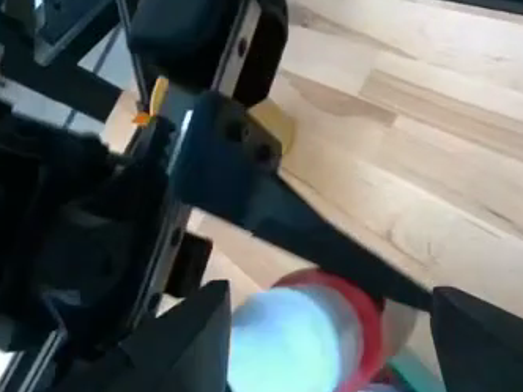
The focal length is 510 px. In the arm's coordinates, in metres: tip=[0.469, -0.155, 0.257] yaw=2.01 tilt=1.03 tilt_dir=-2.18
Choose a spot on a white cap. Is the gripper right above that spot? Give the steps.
White cap: pixel (284, 352)
Spot straight below the gripper: (333, 304)
Error right in the image ≈ -0.010 m
Error up in the image ≈ -0.010 m
Image right, in the arm's axes = (cos(yaw), sin(yaw)) = (cos(2.01), sin(2.01)) = (-0.425, 0.905)
Image up, in the arm's axes = (-sin(yaw), cos(yaw)) = (-0.905, -0.425)
Move = error right × image right + error up × image up = -0.010 × (-0.425, 0.905) + (-0.010) × (-0.905, -0.425) = (0.013, -0.005) m
Target = tip + move = (0.469, -0.155) + (0.013, -0.005) = (0.482, -0.160) m
Distance to move = √(0.013² + (-0.005)²) = 0.014 m
Lined up (within 0.02 m)? 0.014 < 0.02, so yes
